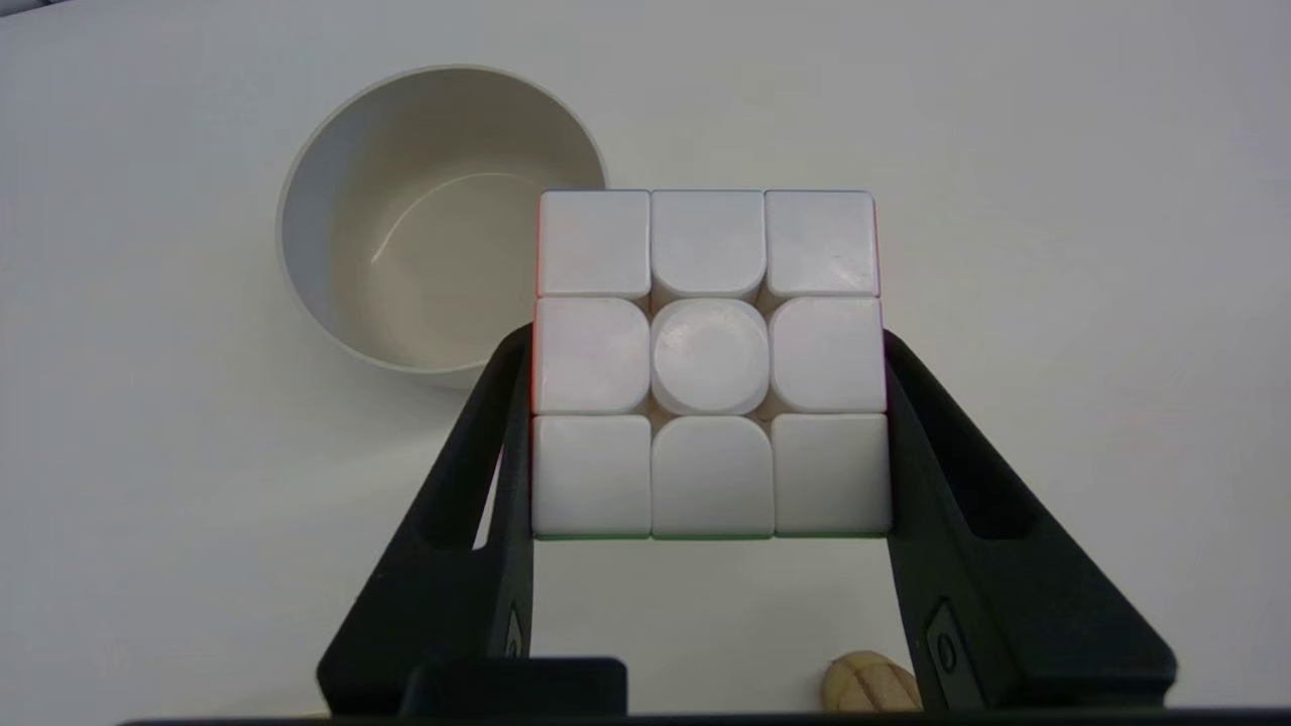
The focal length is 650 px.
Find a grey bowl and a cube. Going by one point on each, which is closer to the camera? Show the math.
Grey bowl: at (423, 222), depth: about 27.8 cm
Cube: at (709, 363), depth: about 10.8 cm
Depths: 10.8 < 27.8
Closer to the camera: cube
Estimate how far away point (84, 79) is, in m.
0.312
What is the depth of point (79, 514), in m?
0.259
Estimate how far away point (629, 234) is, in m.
0.114
